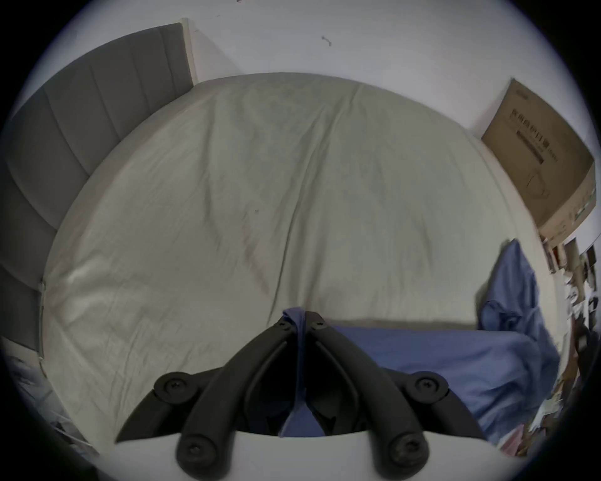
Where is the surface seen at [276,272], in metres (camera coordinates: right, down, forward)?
(-0.019, 0.025, 0.141)

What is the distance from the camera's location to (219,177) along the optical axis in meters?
0.18

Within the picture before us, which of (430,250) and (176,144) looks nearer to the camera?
(430,250)

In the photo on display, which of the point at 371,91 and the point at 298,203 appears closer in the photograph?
the point at 298,203

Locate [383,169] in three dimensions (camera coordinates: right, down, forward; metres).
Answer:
(0.115, -0.100, 0.216)

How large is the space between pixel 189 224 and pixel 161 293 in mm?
71

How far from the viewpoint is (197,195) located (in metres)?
0.17

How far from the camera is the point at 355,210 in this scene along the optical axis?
177 mm

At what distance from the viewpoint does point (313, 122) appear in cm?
25.9

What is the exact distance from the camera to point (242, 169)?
0.625 feet

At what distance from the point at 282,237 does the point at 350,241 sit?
0.204 ft

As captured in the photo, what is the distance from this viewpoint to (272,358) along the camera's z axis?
0.07 m

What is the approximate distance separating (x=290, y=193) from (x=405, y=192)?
0.15m

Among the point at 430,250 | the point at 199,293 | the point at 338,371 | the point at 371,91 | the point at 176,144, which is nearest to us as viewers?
the point at 338,371

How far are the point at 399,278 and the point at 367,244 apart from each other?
0.04m

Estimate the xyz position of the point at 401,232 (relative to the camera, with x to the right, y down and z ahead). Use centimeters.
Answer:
(10.7, -1.0, 17.1)

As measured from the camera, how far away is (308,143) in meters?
0.23

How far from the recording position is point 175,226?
0.492 feet

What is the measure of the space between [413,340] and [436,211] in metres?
0.17

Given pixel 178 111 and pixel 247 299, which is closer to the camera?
pixel 247 299

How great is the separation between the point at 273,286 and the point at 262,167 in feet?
0.45

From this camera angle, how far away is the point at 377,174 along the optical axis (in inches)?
8.20

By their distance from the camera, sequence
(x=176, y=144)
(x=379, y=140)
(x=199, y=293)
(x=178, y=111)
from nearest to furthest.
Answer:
(x=199, y=293) → (x=176, y=144) → (x=379, y=140) → (x=178, y=111)
